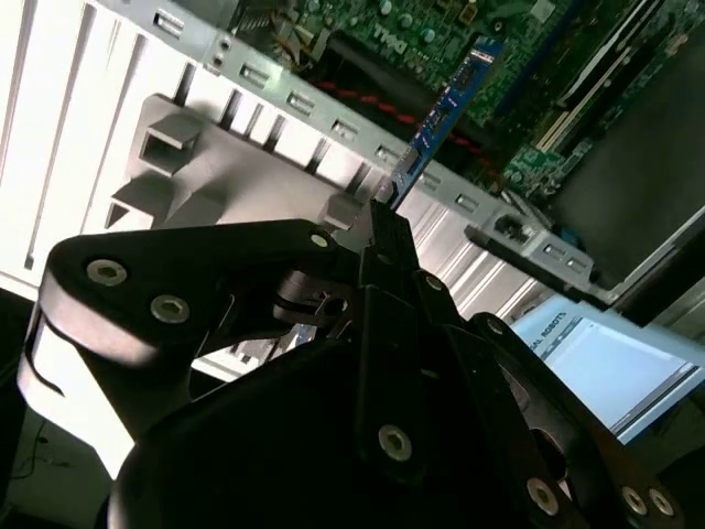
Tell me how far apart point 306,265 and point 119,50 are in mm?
324

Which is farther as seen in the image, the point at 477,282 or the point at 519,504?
the point at 477,282

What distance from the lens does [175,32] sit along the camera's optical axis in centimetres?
17.4

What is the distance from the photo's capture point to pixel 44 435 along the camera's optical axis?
1.66 m

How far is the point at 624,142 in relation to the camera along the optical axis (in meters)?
0.31

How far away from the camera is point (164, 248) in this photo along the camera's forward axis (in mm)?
87

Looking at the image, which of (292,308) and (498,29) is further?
(498,29)

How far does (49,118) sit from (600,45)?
1.350ft

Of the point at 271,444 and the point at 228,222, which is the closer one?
the point at 271,444

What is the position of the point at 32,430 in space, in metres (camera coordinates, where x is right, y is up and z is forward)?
(-1.216, -0.646, 1.645)

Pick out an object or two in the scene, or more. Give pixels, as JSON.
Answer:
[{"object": "stick", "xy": [446, 99]}]

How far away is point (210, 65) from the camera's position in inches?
7.06

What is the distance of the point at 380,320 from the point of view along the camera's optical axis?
9.3cm

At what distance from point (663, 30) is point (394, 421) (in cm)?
36.4

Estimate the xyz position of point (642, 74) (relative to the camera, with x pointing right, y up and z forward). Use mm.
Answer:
(214, 137, 316)

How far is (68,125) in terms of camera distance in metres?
0.36

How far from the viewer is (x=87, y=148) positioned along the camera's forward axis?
372 millimetres
